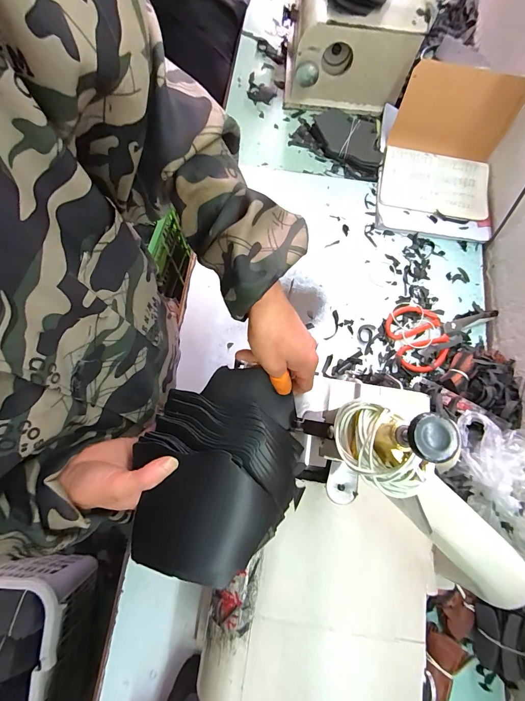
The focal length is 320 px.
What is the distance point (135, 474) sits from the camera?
0.294 m

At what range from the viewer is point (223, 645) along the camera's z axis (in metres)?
0.317

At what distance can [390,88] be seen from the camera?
2.093 ft

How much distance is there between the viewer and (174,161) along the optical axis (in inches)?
10.29

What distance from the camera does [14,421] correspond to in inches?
8.86

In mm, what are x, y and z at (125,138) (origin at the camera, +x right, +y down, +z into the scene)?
(-109, -168, 254)

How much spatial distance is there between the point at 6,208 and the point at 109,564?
51.56 inches

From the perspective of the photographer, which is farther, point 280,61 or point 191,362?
point 280,61

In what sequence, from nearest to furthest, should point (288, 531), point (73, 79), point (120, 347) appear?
point (73, 79)
point (120, 347)
point (288, 531)

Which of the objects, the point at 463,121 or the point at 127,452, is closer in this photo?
the point at 127,452

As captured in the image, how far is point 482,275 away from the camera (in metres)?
0.585

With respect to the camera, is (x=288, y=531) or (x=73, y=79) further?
(x=288, y=531)

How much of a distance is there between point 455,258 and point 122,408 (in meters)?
0.616

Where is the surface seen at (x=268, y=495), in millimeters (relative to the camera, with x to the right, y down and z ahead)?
(6, 143, 316)

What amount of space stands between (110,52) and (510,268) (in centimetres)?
62.4

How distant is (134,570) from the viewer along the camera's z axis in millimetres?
455

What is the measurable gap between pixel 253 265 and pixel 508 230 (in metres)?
0.536

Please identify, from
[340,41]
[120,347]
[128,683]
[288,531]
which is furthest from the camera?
[340,41]

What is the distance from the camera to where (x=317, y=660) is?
308 mm

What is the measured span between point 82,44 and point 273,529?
0.389 meters

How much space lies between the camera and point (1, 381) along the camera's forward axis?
21.1 cm

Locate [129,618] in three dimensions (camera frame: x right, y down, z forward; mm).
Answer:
(-181, 366, 437)

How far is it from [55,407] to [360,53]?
0.763 m
